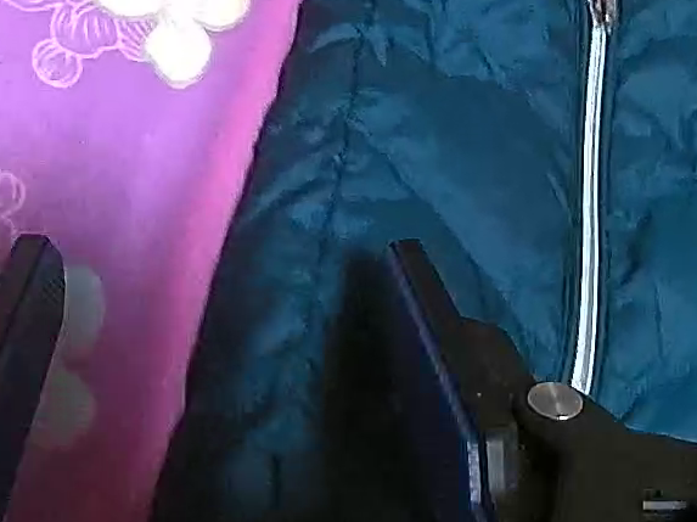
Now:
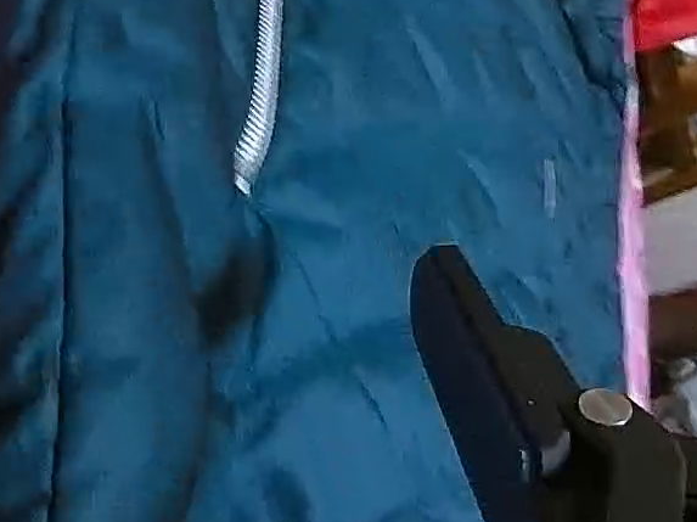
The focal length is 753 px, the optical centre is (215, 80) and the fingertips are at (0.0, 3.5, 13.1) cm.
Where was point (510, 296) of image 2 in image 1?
out of view
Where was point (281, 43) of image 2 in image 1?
[601, 293]
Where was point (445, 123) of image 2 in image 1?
out of view
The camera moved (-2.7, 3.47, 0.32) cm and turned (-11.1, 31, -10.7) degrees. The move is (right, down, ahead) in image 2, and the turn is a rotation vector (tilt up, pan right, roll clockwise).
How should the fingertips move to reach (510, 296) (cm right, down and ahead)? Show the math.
In image 1: out of view, so can't triangulate
Depth by eye ≈ 24.0 cm
Right of the camera ≈ 10.3 cm
Down from the camera ≈ 7.5 cm
Offset = (right, down, depth) - fingertips = (10.3, 7.5, 24.0) - (0.0, 3.5, 13.1) = (10.3, 4.0, 10.9) cm
Would closing now pinch that exact spot? no
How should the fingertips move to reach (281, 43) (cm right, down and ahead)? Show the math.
In image 1: (601, 293)
Lens distortion: too large to triangulate
Depth by eye ≈ 17.7 cm
Right of the camera = (x - centre x) × depth / focal length = (281 - 215) × 17.7 / 753 = 1.6 cm
Down from the camera = (y - centre y) × depth / focal length = (43 - 80) × 17.7 / 753 = -0.9 cm
Offset = (right, down, depth) - fingertips = (1.6, -0.9, 17.7) - (0.0, 3.5, 13.1) = (1.6, -4.4, 4.6) cm
Would closing now pinch that exact spot? no
